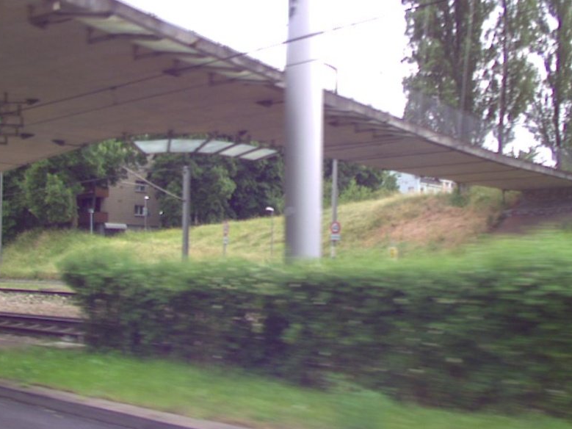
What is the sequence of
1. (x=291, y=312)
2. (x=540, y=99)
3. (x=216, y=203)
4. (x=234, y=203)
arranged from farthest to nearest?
(x=234, y=203) → (x=216, y=203) → (x=540, y=99) → (x=291, y=312)

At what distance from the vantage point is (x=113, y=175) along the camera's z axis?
72982mm

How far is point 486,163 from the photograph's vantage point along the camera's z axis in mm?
32064

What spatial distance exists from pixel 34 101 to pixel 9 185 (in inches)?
2009

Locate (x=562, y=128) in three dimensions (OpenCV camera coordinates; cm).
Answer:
(2064, -626, 5681)

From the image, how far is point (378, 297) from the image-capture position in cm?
709

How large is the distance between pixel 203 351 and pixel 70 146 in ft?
55.0

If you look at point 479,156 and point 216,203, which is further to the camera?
point 216,203

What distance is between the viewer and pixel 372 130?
862 inches

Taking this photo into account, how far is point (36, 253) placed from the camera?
2331 inches

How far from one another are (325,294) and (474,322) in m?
1.63

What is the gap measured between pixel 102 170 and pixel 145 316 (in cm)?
5670

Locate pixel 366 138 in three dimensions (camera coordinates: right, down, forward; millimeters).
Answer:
(2671, -2507, 25234)

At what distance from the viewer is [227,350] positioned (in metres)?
8.44

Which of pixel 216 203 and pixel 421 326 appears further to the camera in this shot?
pixel 216 203

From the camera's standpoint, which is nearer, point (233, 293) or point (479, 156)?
point (233, 293)

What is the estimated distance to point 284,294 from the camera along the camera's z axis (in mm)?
7729

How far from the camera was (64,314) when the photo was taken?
18.5m

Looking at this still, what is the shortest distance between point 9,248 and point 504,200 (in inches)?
1688

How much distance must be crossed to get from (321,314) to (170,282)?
201 centimetres

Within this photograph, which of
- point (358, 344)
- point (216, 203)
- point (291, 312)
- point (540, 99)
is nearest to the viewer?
point (358, 344)

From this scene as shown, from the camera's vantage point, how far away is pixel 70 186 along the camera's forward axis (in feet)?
210

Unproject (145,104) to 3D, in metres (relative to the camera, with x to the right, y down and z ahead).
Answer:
(-3.63, -2.75, 18.81)
